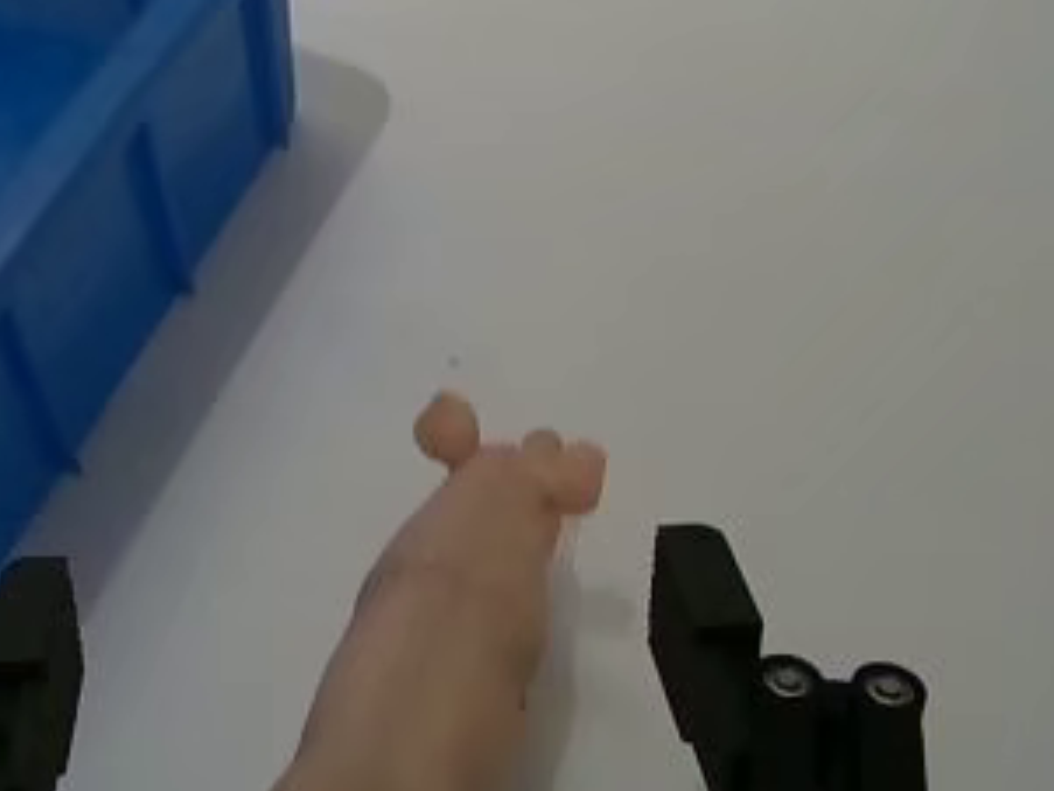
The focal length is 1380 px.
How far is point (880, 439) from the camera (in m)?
0.26
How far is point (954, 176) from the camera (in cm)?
30.5
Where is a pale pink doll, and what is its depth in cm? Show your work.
Location: (432, 628)
Opposite edges: (343, 633), (531, 700)
Span in the image = sqrt((531 - 343)^2 + (700 - 633)^2) = 200 px
Real span: about 2.8 cm
Distance = focal length * real span / span in the image = 1380 * 2.8 / 200 = 19.3 cm
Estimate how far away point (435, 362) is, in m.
0.28
